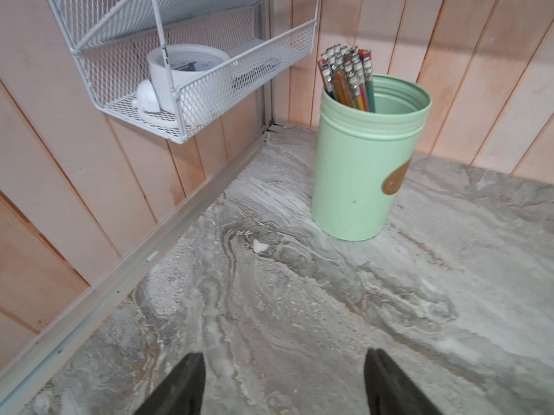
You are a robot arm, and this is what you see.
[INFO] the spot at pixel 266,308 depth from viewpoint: 0.262 metres
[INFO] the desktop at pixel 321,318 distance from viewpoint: 0.252 metres
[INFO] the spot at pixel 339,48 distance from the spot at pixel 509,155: 0.394 metres
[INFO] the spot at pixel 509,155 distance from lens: 0.431 metres
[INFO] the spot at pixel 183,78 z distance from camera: 0.249 metres
